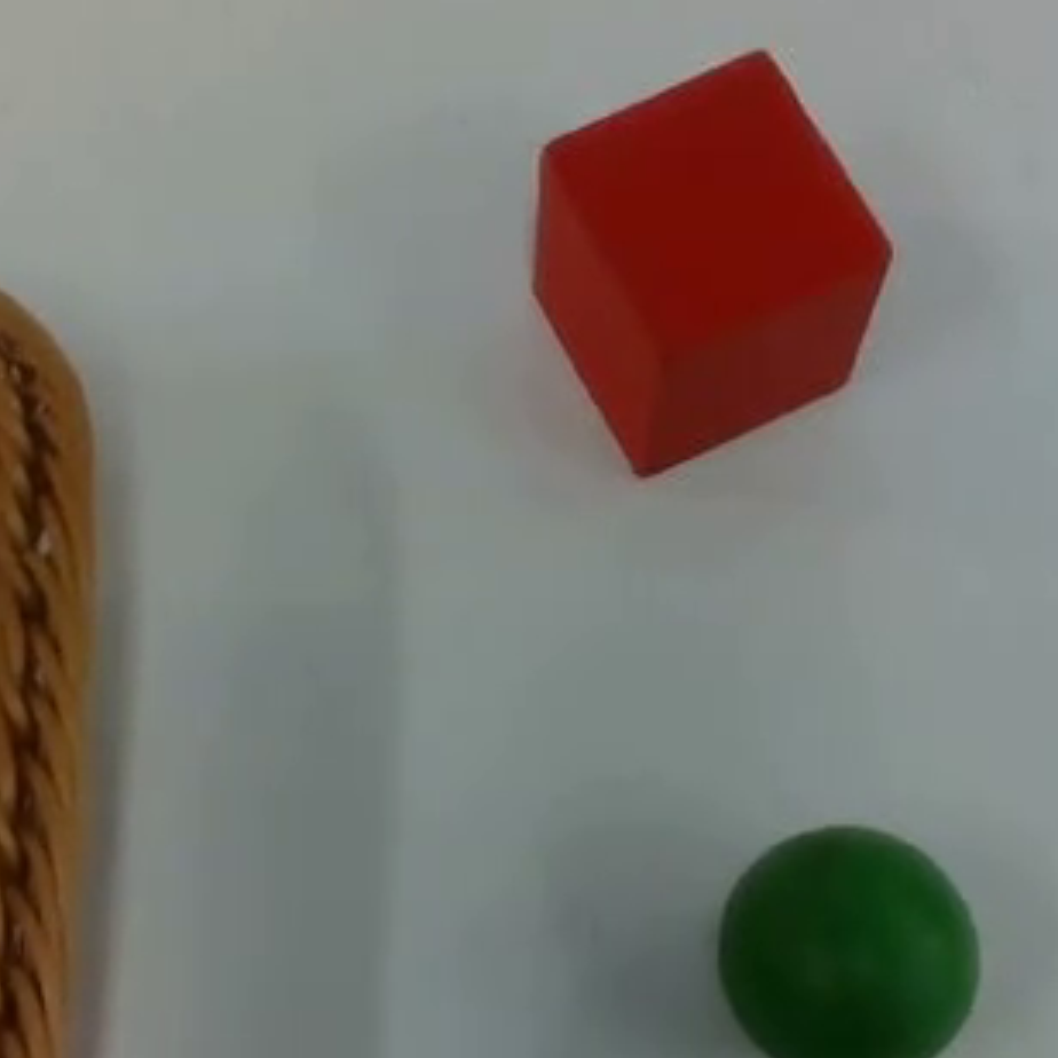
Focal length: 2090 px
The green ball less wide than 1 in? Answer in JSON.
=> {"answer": false}
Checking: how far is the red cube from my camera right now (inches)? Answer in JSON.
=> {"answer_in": 14.9}
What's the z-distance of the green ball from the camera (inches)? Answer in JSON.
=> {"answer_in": 13.5}
